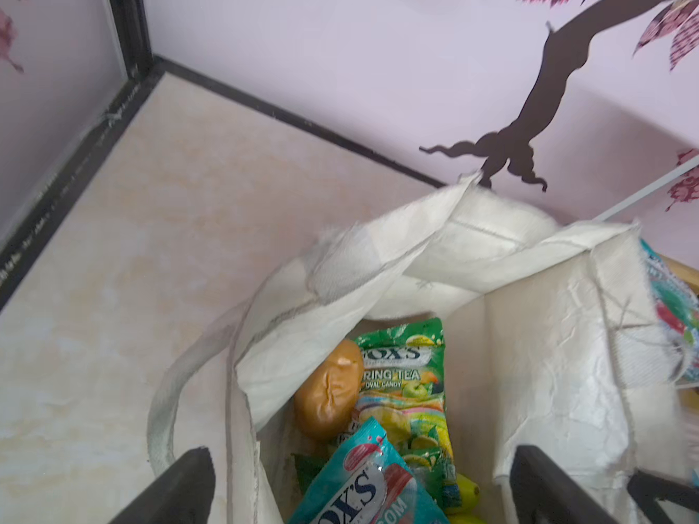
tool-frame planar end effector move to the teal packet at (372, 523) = 1 centimeter right; 20 centimeters down
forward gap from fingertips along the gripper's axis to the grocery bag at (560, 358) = 15 centimeters
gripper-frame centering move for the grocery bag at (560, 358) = 16 centimeters right, 9 centimeters down
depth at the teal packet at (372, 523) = 27 centimeters
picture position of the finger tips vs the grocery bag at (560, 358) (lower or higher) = lower
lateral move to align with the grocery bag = 16 centimeters right
